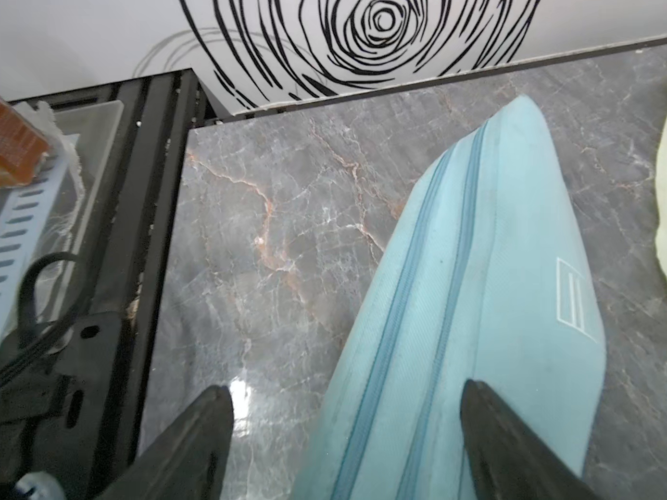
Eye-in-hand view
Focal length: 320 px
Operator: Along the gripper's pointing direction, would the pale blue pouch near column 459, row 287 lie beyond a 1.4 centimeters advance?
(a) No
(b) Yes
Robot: b
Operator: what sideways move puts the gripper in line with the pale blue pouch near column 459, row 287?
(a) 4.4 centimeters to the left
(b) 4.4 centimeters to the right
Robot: b
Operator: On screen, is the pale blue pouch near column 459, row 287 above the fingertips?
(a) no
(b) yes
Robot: b
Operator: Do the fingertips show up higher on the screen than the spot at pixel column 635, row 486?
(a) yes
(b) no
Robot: a
